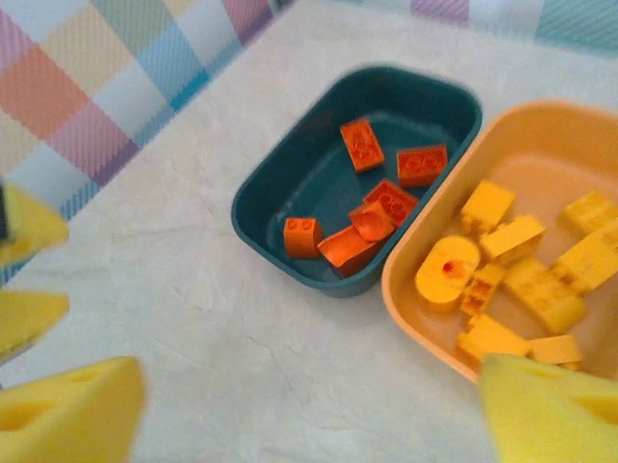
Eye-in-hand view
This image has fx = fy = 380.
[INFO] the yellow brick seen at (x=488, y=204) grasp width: 3.2 cm
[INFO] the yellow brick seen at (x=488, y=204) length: 4.8 cm
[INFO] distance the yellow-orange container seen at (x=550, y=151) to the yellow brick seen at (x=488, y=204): 9.3 cm
